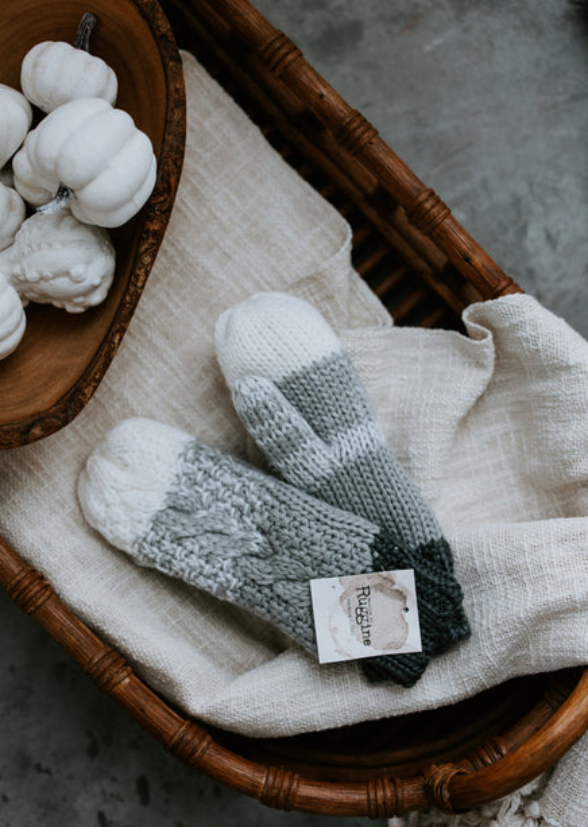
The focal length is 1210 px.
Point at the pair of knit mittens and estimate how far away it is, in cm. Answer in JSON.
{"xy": [286, 505], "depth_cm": 75.7}
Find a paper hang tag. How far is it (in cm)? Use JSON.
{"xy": [366, 616], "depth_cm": 73.7}
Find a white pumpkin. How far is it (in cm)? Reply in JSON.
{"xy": [88, 162], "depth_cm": 68.3}
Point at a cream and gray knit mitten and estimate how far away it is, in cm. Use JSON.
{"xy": [335, 443], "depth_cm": 76.8}
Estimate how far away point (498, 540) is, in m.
0.751
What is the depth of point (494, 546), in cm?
75.1
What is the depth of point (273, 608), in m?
0.748
